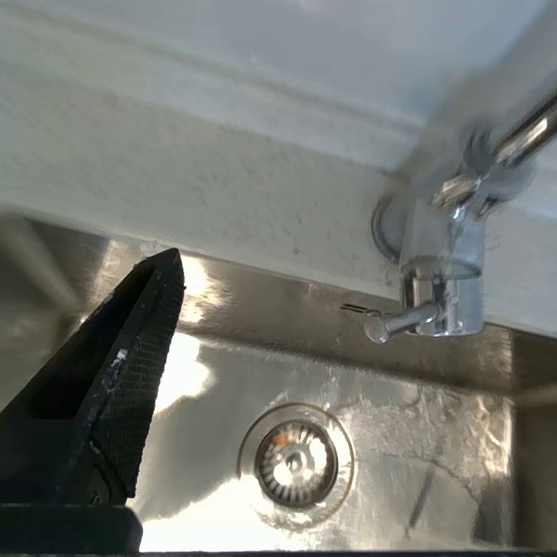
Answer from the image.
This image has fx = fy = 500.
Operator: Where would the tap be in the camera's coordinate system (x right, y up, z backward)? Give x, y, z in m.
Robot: (0.059, 0.040, -0.304)
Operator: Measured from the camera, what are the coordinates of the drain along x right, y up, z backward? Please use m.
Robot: (-0.039, -0.183, -0.543)
